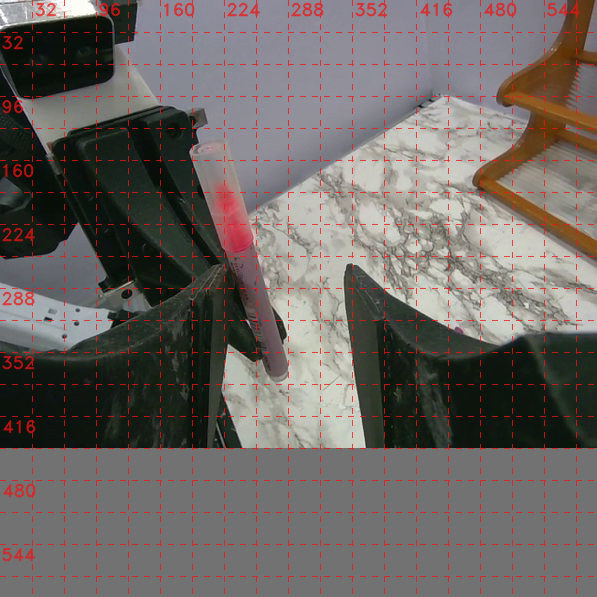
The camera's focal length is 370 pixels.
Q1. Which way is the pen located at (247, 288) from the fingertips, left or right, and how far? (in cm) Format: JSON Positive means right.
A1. {"right_cm": -1.5}

